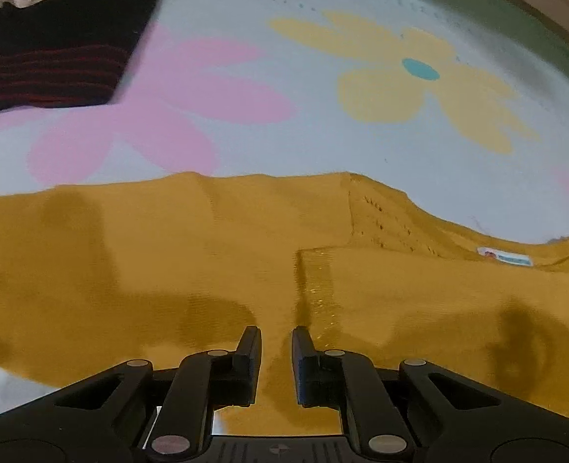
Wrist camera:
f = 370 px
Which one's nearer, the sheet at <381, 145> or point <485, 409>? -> point <485, 409>
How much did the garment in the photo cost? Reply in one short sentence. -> I can't tell its price from the photo.
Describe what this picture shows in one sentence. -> A black gripper is held over a mustard-yellow garment spread on pale fabric printed with pink and yellow flowers, with a dark cloth in the top left corner.
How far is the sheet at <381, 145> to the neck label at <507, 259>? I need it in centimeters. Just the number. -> 13.8
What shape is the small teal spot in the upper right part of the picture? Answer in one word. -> Oval
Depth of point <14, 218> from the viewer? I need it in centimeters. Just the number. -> 19.1
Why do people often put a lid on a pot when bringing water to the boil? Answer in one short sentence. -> The lid traps heat, so the water boils faster.
